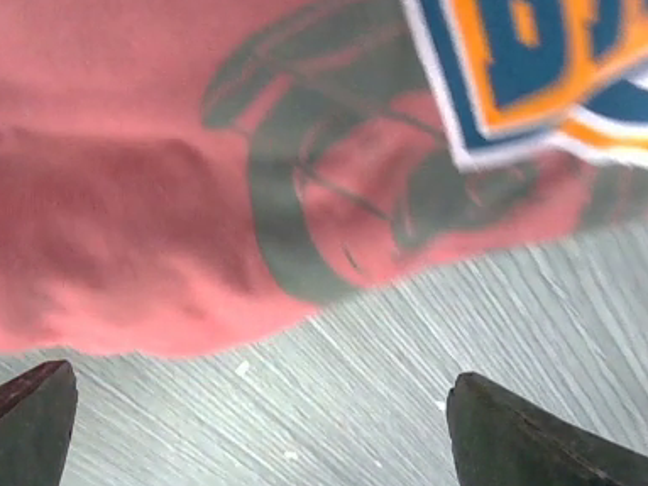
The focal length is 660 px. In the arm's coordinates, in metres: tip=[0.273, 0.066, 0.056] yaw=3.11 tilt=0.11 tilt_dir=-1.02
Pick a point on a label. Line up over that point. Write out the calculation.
Label: at (631, 29)
Going straight down, the gripper lands at: (263, 337)
Offset right in the image: about 0.061 m
Offset up in the image: about 0.073 m
Image right, in the arm's axes = (cos(yaw), sin(yaw)) = (cos(3.11), sin(3.11)) = (-1.000, 0.032)
Image up, in the arm's axes = (-sin(yaw), cos(yaw)) = (-0.032, -1.000)
Move = offset right * image right + offset up * image up = 0.061 * (-1.000, 0.032) + 0.073 * (-0.032, -1.000) = (-0.063, -0.071) m
Goal = tip + move = (0.273, 0.066) + (-0.063, -0.071) = (0.210, -0.005) m
Distance to move = sqrt((-0.063)^2 + (-0.071)^2) = 0.095 m
Lined up before moving (within 0.02 m)? 0.095 >= 0.02, so no
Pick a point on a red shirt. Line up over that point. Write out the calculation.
Red shirt: at (102, 122)
Going straight down, the gripper lands at: (263, 337)
Offset right in the image: about -0.030 m
Offset up in the image: about 0.056 m
Image right, in the arm's axes = (cos(yaw), sin(yaw)) = (cos(3.11), sin(3.11)) = (-1.000, 0.032)
Image up, in the arm's axes = (-sin(yaw), cos(yaw)) = (-0.032, -1.000)
Move = offset right * image right + offset up * image up = -0.030 * (-1.000, 0.032) + 0.056 * (-0.032, -1.000) = (0.028, -0.057) m
Goal = tip + move = (0.273, 0.066) + (0.028, -0.057) = (0.301, 0.009) m
Distance to move = sqrt(0.028^2 + (-0.057)^2) = 0.064 m
Lined up before moving (within 0.02 m)? 0.064 >= 0.02, so no
